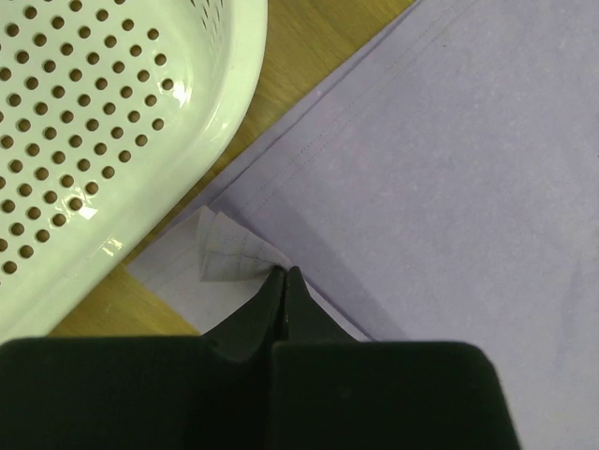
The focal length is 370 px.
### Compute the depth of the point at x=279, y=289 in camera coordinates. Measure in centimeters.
11.6

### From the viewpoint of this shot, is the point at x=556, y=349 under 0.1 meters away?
no

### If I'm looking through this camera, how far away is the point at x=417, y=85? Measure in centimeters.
20.8

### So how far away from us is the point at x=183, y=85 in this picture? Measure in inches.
7.4

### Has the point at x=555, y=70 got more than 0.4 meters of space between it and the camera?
no

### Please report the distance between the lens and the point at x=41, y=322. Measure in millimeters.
115

